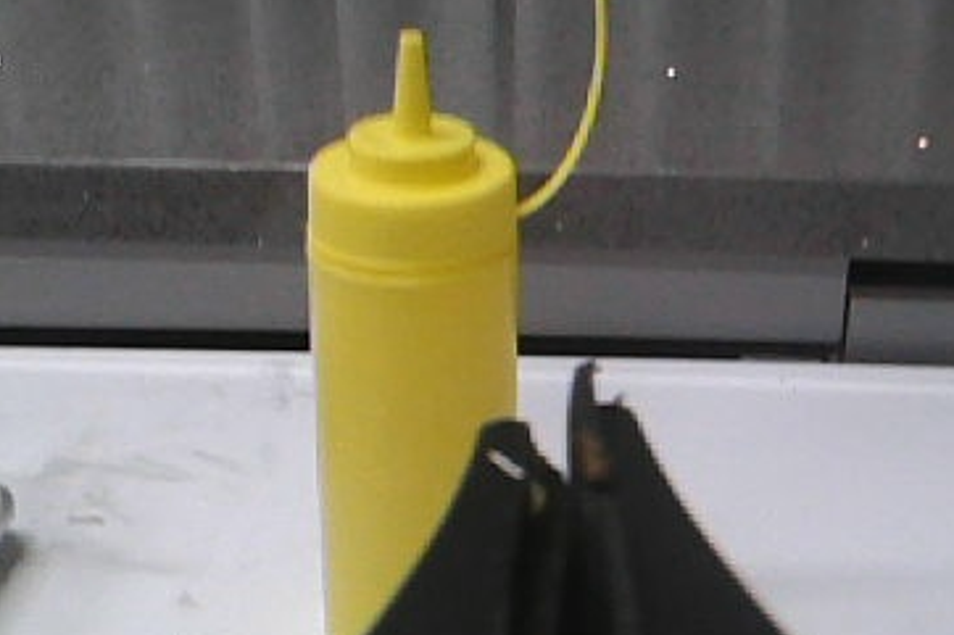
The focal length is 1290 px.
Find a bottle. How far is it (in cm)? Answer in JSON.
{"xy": [415, 209], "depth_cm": 35.4}
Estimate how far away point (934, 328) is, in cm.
60.6
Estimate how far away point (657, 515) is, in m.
0.092
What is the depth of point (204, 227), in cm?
59.0
